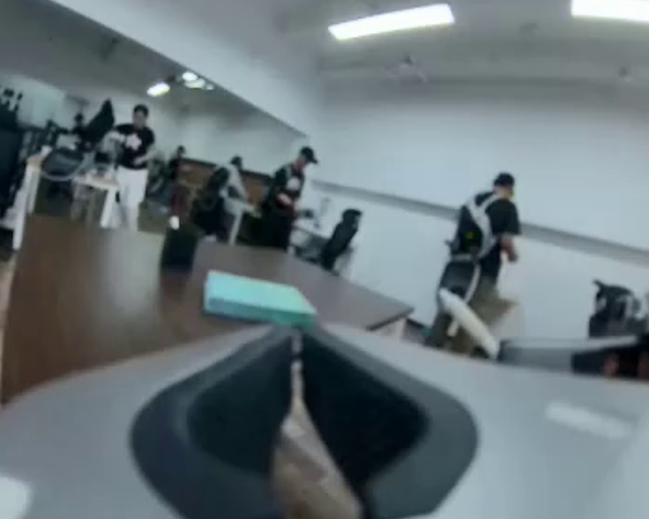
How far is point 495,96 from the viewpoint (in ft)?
9.304

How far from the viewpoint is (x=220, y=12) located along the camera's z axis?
2.279 meters

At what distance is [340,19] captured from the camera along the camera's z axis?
7.882ft

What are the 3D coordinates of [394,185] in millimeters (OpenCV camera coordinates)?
(950, -953, 3638)

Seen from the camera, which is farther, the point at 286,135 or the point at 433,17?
the point at 286,135

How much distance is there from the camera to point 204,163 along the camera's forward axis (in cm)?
531.6

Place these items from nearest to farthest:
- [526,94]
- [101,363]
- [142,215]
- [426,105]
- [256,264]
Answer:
[101,363], [256,264], [526,94], [426,105], [142,215]

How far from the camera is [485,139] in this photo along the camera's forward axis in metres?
2.975

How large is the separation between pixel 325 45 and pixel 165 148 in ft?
13.281

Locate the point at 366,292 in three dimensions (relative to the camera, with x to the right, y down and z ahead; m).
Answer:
(0.173, 0.137, 1.189)

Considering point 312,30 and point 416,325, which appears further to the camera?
point 416,325

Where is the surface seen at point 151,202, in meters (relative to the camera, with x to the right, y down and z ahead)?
(-3.731, -1.091, 5.331)

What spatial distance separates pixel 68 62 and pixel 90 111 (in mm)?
1138

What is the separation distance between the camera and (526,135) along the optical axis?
2722 millimetres

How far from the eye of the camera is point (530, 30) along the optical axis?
193.9 centimetres

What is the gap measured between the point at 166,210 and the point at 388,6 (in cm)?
546.1

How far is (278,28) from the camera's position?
289.9 centimetres

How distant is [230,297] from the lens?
0.607 m

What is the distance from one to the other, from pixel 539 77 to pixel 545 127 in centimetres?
61.8

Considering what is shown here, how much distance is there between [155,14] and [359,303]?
3193 millimetres

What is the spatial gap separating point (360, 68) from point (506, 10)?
1982 millimetres

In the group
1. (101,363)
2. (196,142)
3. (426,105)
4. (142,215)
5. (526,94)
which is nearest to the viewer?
(101,363)

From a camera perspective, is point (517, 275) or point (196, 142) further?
point (196, 142)
